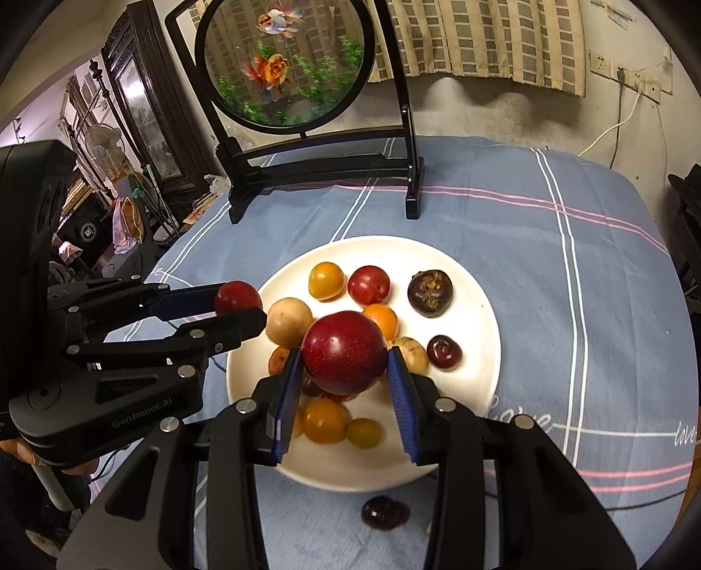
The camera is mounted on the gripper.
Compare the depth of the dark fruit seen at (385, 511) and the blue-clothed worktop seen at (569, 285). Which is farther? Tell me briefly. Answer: Farther: the blue-clothed worktop
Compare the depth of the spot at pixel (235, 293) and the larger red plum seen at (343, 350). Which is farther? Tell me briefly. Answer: Farther: the spot at pixel (235, 293)
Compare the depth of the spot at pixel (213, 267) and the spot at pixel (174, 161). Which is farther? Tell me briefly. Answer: Farther: the spot at pixel (174, 161)
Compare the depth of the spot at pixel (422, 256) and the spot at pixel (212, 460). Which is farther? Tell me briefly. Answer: Farther: the spot at pixel (422, 256)
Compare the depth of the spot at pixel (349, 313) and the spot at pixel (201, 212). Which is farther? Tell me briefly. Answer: Farther: the spot at pixel (201, 212)
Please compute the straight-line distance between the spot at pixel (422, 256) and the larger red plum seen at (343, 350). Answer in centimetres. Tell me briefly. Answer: The distance is about 19.4 cm.
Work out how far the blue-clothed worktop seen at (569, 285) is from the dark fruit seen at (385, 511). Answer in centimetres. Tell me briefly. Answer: Around 27.8 cm, point to point.
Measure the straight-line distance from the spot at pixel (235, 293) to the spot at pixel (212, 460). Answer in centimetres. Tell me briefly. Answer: roughly 10.9 cm
